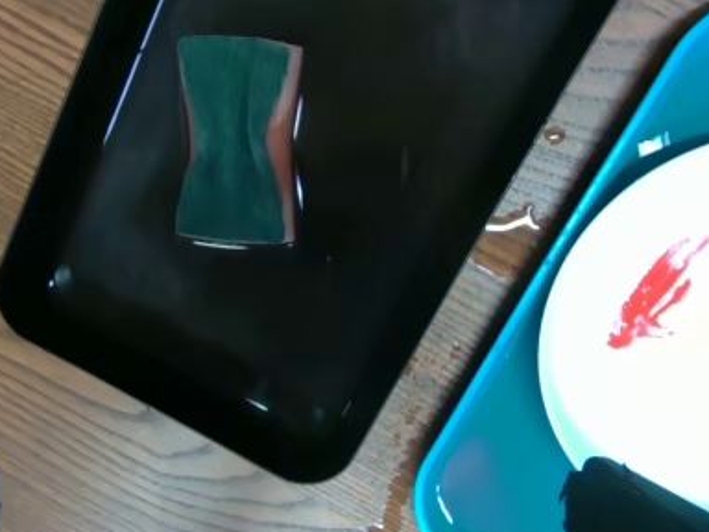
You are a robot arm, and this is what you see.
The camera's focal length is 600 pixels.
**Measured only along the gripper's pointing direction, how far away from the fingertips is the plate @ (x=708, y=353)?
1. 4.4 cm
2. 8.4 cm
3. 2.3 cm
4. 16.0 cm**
4

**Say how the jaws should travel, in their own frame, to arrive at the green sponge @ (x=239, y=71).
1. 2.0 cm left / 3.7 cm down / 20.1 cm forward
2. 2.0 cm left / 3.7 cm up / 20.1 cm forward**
2

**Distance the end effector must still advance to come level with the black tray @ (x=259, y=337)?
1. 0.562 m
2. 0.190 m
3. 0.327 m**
2

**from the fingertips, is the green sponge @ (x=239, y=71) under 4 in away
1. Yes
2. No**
2

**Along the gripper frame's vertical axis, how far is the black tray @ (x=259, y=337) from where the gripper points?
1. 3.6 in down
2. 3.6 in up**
1

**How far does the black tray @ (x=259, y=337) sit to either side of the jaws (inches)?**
0.5 in left.

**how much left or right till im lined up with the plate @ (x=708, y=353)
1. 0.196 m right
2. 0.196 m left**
1

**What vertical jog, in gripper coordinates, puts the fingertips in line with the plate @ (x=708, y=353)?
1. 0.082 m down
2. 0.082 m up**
1

